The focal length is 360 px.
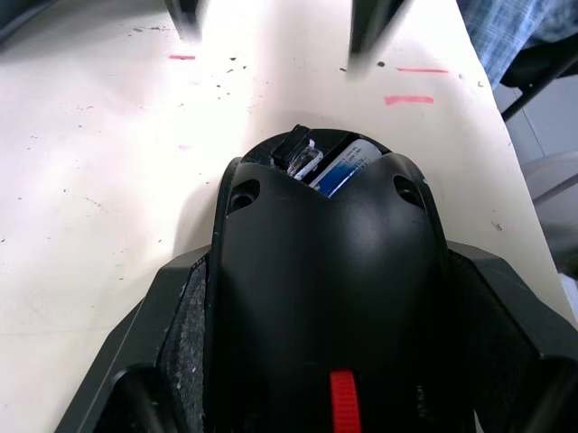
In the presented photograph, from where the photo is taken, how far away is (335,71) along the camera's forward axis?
156mm

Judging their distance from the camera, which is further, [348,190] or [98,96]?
[98,96]

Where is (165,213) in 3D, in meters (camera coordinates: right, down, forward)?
(-0.041, -0.001, 0.116)

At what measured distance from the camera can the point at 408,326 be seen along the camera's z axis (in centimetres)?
7.5

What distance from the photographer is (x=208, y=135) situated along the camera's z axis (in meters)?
0.13

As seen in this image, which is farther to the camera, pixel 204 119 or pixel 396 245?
pixel 204 119

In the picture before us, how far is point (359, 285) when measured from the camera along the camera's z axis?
7.8cm

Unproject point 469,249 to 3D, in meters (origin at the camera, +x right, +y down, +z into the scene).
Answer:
(0.043, 0.008, 0.086)

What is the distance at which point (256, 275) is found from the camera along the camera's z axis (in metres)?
0.08

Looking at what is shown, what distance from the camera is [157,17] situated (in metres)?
0.17

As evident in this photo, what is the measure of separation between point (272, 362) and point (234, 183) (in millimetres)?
47

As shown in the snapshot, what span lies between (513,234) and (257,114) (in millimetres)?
102

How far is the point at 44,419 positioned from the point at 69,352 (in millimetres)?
16

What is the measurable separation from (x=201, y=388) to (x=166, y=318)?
19 millimetres

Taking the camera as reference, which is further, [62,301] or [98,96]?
[98,96]

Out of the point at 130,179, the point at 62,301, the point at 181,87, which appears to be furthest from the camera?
the point at 181,87

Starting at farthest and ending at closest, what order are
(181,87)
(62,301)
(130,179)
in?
1. (181,87)
2. (130,179)
3. (62,301)

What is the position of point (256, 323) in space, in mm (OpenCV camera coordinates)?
(-7, 22, 73)

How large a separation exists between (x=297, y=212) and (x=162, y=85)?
0.10m

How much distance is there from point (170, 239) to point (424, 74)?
0.13 m

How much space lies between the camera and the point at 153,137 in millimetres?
132

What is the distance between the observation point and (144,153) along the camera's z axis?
0.13 meters

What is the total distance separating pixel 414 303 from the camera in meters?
0.08
